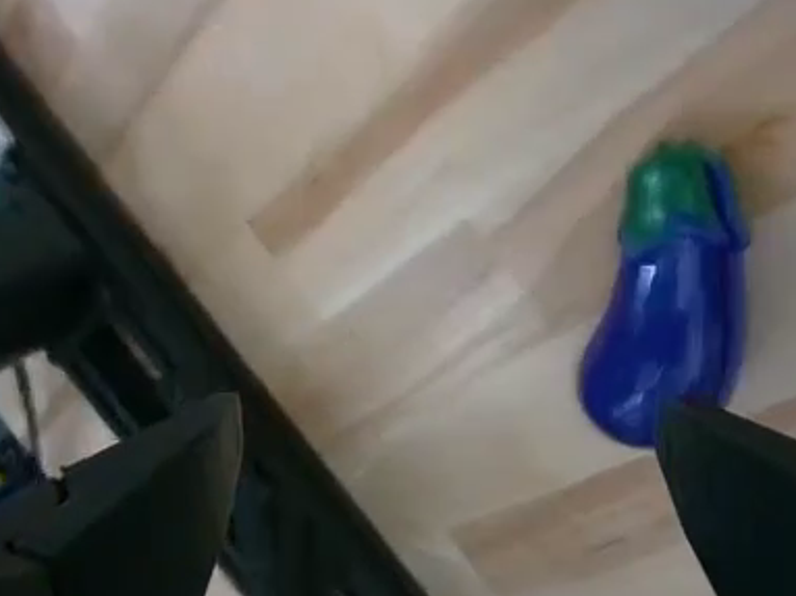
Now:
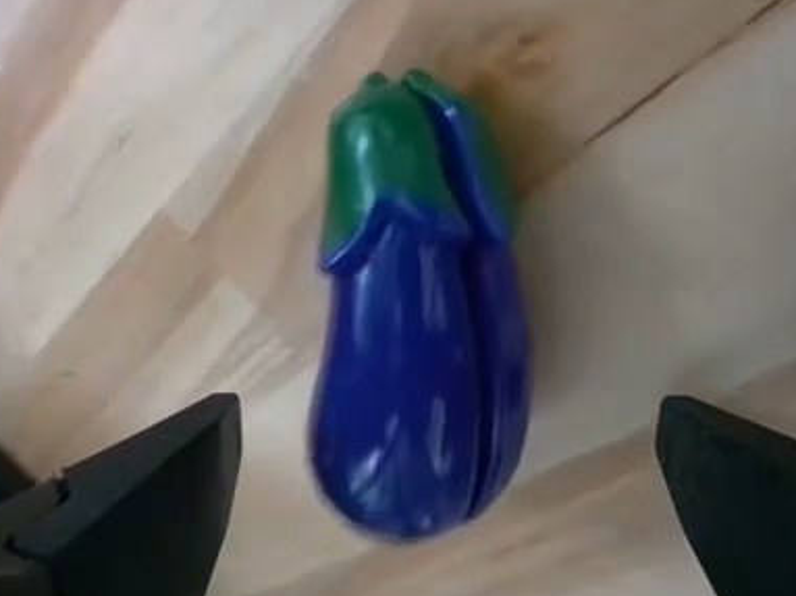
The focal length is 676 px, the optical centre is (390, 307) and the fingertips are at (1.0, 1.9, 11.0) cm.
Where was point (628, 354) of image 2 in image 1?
out of view
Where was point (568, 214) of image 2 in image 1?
[780, 237]
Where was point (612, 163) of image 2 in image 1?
out of view
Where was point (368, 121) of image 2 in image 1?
[662, 168]
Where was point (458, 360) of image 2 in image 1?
[709, 326]
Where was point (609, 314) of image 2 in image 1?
out of view
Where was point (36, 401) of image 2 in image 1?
[315, 356]
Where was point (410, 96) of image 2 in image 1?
[690, 154]
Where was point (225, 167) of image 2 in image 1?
[523, 194]
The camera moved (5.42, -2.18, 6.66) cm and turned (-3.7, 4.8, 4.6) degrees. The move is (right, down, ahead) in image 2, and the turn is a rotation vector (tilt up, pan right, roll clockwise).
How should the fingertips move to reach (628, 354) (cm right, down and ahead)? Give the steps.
In image 1: out of view, so can't triangulate
Depth: about 12.7 cm
Right of the camera = (x - centre x) * depth / focal length = (628 - 390) * 12.7 / 676 = 4.5 cm
Down from the camera = (y - centre y) * depth / focal length = (354 - 307) * 12.7 / 676 = 0.9 cm
From the fingertips = (right, down, depth) - fingertips = (4.5, 0.9, 12.7) - (1.0, 1.9, 11.0) = (3.5, -1.0, 1.7) cm
Would closing now pinch that exact spot? no
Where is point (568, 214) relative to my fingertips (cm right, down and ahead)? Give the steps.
In image 1: (780, 237)
Lens distortion: small
Without the rotation = (780, 237) rotated by (3.7, -4.8, -4.6) degrees = (703, 169)
Parallax in x = 703 - 568 = 135 px
Pixels from centre = 703 - 390 = 313 px
Depth = (focal length * move right - pixels from centre * move ahead) / parallax = (676 * 5.42 - 313 * 6.66) / 135 = (3663.92 - 2084.58) / 135 = 1579.34 / 135 = 11.7 cm
Right of the camera = (x - centre x) * depth / focal length = (568 - 390) * 11.7 / 676 = 3.1 cm
Down from the camera = (y - centre y) * depth / focal length = (214 - 307) * 11.7 / 676 = -1.6 cm
From the fingertips = (right, down, depth) - fingertips = (3.1, -1.6, 11.7) - (1.0, 1.9, 11.0) = (2.1, -3.5, 0.7) cm
Would closing now pinch that exact spot? no
